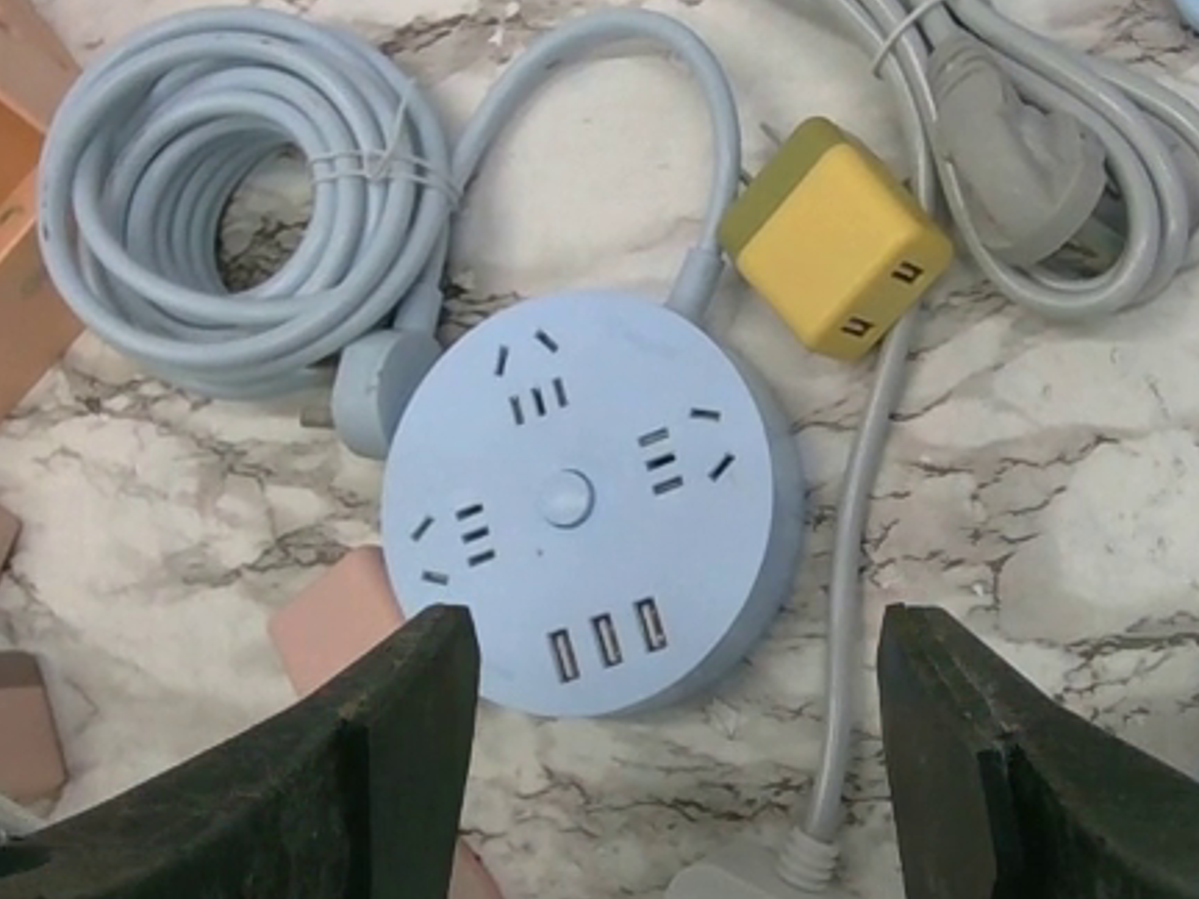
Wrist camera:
To widen the gap between the yellow plug and the round blue socket hub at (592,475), which way in the picture should the yellow plug be slid, left or right? right
To touch the yellow plug and then the round blue socket hub, should the gripper travel to the left or right? left
